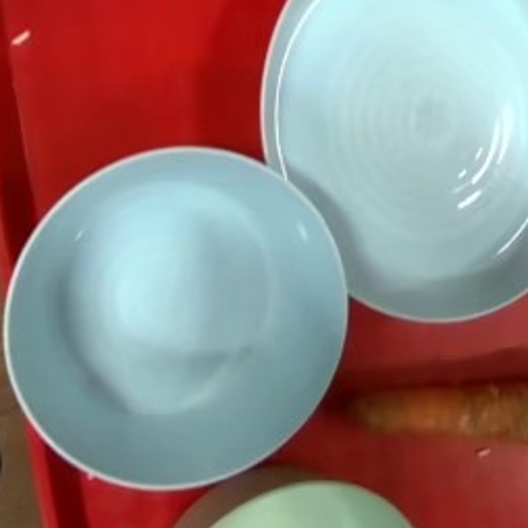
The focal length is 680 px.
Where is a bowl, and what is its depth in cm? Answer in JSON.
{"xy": [179, 296], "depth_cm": 27.7}
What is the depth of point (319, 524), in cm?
28.4
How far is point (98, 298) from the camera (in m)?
0.27
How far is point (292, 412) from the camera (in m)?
0.25
